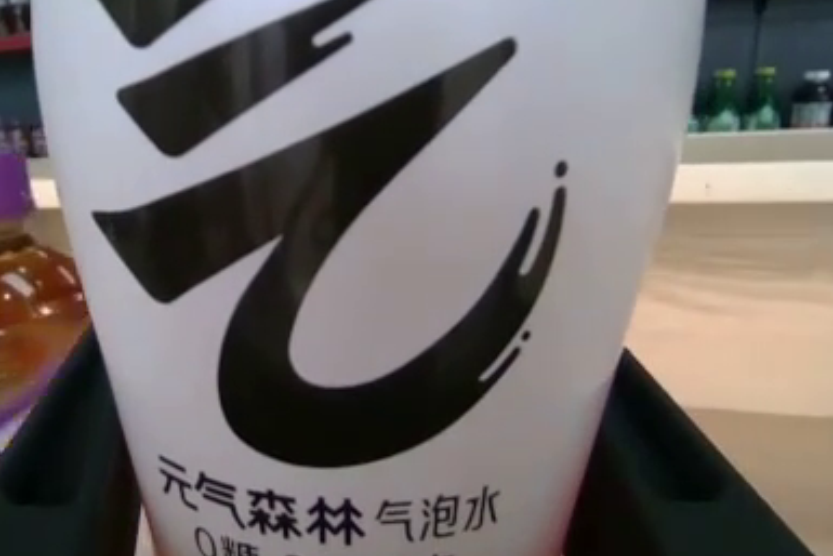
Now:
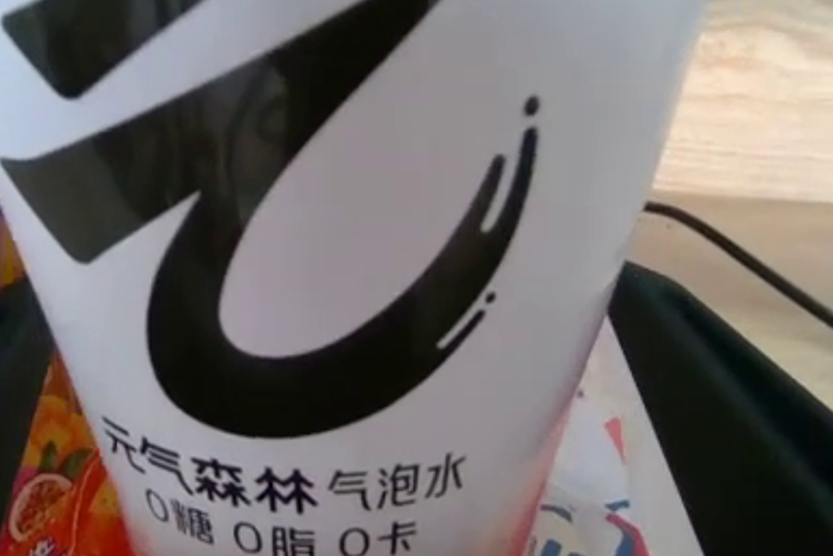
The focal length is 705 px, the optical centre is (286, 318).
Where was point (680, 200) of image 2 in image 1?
hidden
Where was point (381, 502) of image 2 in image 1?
moved
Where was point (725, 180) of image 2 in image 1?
hidden
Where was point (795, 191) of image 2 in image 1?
hidden
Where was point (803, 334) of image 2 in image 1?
hidden
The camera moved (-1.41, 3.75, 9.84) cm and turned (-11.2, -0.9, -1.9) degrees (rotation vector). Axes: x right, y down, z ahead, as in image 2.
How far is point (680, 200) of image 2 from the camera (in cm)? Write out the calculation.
Same point in image 1: hidden, so can't triangulate
Depth by eye ≈ 36.3 cm
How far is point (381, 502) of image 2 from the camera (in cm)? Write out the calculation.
Same point in image 1: it moved, so can't triangulate
Depth by eye ≈ 7.0 cm
